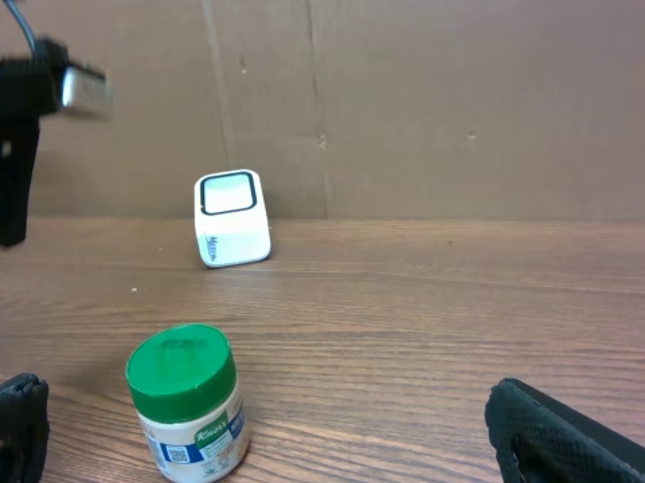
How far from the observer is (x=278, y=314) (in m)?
0.443

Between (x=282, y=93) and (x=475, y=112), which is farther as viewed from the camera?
(x=282, y=93)

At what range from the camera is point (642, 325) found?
1.291 ft

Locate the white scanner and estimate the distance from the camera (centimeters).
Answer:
[233, 218], 53.1 centimeters

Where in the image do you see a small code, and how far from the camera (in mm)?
(182, 454), 250 mm

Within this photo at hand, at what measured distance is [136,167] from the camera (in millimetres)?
704

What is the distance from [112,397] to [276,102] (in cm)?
42.6

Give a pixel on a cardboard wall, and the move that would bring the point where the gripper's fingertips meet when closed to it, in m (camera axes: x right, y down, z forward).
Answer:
(460, 94), offset (0.175, -0.214, 0.451)

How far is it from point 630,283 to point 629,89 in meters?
0.218

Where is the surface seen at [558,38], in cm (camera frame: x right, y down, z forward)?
(25.6, -22.3, 49.9)

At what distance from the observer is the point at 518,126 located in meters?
0.547

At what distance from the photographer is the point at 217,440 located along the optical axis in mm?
255

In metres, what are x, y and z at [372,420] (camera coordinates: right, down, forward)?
(0.035, 0.129, 0.318)

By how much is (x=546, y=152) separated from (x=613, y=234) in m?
0.122

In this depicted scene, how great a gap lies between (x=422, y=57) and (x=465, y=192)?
0.182 m

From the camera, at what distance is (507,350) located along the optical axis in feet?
1.227

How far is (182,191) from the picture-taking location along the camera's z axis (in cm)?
70.3

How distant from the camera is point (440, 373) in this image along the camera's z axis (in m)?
0.356

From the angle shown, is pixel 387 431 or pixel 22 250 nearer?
pixel 387 431

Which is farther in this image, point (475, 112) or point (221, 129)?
point (221, 129)
